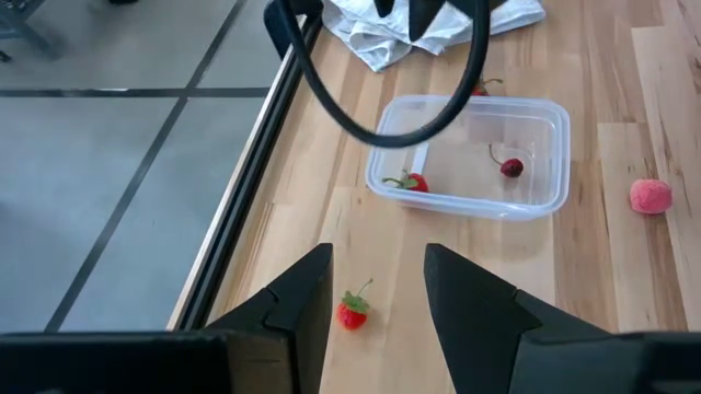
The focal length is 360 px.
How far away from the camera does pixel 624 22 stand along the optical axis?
41.6 centimetres

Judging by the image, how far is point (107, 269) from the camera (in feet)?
5.057

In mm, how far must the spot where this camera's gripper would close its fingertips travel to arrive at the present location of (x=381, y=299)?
230

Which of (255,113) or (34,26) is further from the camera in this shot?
(34,26)

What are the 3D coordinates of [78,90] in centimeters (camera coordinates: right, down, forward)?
(-183.7, -73.8, 234.5)

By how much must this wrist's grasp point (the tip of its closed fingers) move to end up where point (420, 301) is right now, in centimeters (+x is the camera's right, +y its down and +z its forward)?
(5.0, 7.2, 20.9)

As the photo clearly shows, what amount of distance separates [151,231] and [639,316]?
1.734 metres

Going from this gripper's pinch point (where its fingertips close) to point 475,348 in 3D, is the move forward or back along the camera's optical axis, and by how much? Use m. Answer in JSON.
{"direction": "back", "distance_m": 0.035}

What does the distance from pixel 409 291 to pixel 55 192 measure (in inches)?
89.50

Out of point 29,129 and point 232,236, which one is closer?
point 232,236

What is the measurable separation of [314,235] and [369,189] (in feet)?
0.253

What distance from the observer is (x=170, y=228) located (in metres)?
1.571

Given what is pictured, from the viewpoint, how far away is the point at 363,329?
318mm

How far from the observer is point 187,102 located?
6.563 ft

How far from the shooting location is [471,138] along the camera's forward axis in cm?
38.8

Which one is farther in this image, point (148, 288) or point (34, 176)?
point (34, 176)

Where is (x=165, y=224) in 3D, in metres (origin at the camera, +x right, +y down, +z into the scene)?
(-0.840, 0.109, 1.584)

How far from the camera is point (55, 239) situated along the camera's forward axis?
171.1 cm

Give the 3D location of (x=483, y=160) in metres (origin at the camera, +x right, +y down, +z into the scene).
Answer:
(0.137, -0.042, 0.372)

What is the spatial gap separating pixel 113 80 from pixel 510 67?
2656mm

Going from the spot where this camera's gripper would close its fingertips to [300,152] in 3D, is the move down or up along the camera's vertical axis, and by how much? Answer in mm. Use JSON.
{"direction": "up", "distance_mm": 78}

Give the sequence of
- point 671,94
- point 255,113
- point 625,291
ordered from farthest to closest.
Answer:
point 255,113 > point 671,94 > point 625,291

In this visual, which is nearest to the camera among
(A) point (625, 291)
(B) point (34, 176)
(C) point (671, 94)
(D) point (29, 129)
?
(A) point (625, 291)

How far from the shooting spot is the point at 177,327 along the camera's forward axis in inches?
13.72

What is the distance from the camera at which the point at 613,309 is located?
0.278 meters

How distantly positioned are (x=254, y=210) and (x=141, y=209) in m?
1.538

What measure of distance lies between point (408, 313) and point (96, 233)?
1846 millimetres
